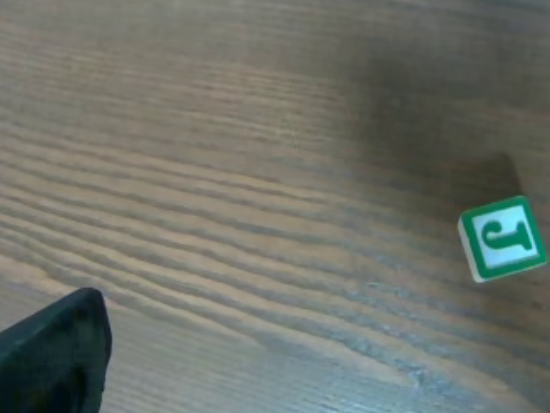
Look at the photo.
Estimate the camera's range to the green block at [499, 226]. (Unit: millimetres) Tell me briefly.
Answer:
Looking through the camera, the green block at [499, 226] is about 234 mm away.
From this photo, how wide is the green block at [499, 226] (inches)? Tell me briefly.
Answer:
The green block at [499, 226] is roughly 1.2 in across.
